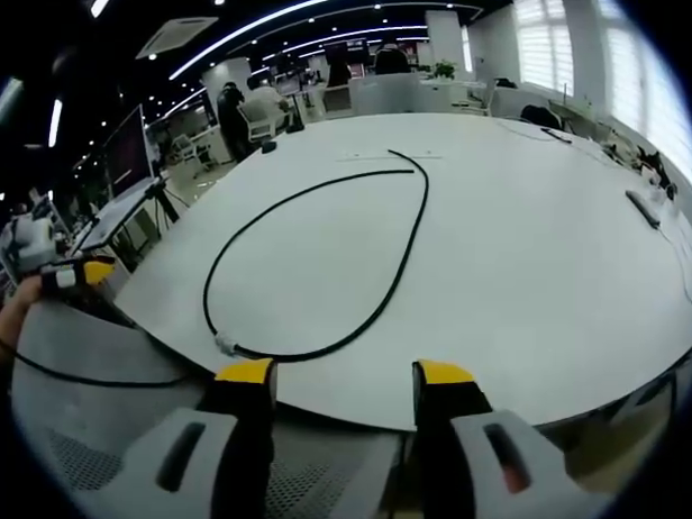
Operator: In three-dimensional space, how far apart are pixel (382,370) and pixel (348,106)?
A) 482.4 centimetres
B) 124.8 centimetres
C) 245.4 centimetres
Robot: C
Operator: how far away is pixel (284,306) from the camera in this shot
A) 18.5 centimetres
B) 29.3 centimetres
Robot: B
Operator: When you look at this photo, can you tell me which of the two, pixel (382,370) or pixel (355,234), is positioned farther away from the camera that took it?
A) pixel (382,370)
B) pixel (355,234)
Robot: B
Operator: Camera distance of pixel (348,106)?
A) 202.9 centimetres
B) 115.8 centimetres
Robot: A
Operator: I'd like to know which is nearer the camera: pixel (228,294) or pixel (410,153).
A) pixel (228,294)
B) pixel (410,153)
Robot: A
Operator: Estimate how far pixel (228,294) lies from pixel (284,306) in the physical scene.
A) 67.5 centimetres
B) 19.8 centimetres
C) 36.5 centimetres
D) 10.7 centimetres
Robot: D
